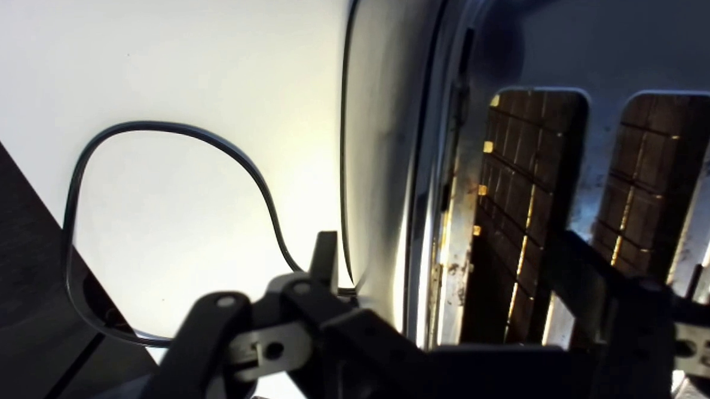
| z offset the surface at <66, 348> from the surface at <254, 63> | 862 mm |
